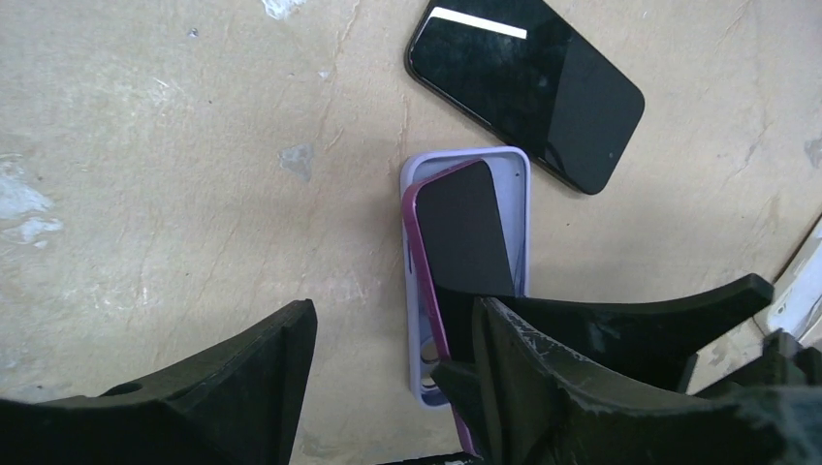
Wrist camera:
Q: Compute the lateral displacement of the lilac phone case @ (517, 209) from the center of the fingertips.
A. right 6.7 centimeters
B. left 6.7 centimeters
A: A.
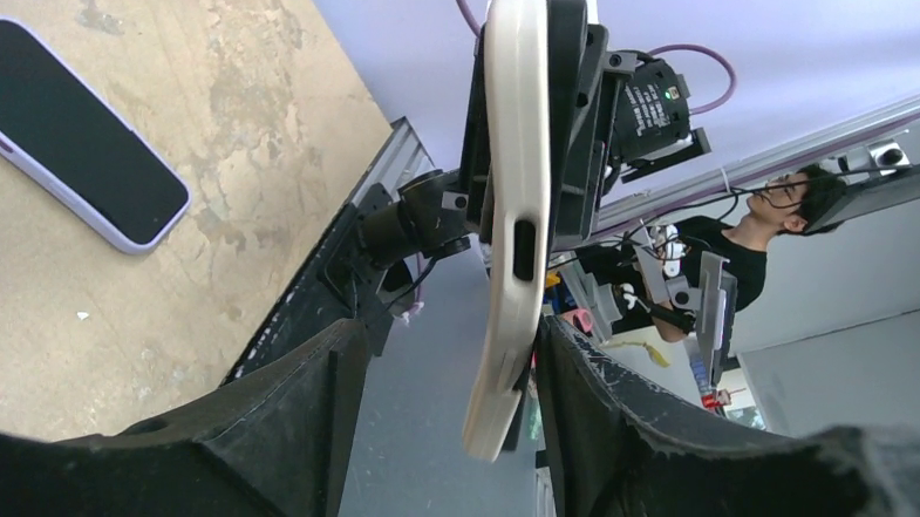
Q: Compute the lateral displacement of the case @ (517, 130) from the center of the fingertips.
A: Right 1.6 centimeters
